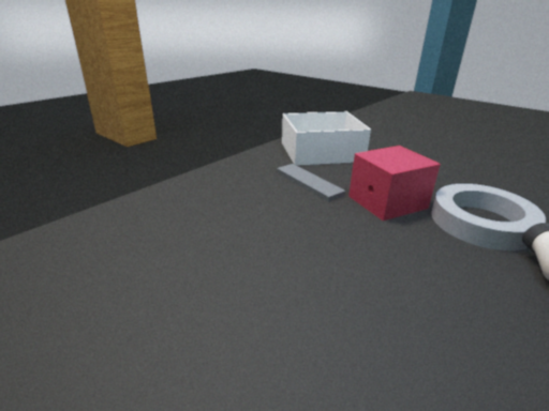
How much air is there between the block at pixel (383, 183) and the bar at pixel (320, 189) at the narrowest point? 0.006 m.
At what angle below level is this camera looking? 29 degrees.
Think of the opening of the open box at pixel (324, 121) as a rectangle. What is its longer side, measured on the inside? 0.117 m.
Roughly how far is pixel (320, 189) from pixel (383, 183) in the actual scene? 0.092 m.
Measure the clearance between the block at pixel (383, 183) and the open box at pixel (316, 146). 0.095 m.
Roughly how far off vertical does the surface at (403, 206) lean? 0 degrees.
